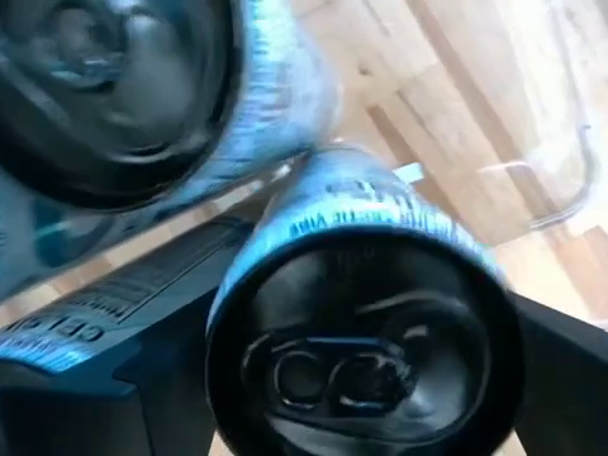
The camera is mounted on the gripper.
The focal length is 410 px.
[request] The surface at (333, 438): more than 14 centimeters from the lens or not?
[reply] No.
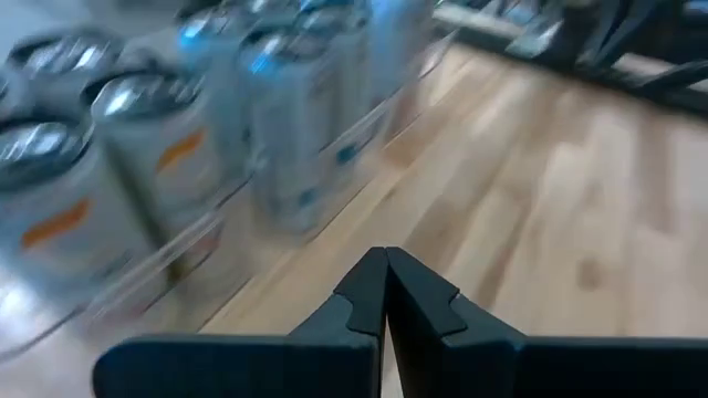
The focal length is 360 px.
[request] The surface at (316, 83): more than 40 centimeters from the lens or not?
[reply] No.
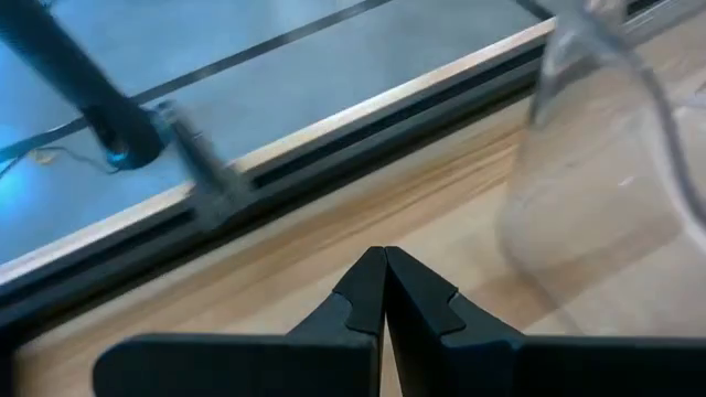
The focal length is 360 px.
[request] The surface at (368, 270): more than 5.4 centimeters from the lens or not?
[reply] Yes.
